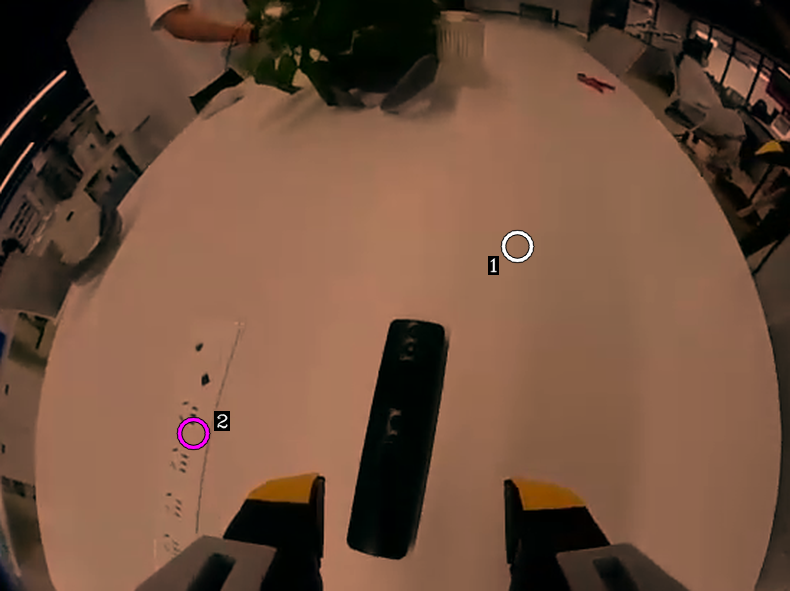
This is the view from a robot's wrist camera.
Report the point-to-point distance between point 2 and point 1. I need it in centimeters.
31.2

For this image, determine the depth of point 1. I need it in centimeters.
23.5

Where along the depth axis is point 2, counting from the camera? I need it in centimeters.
19.0

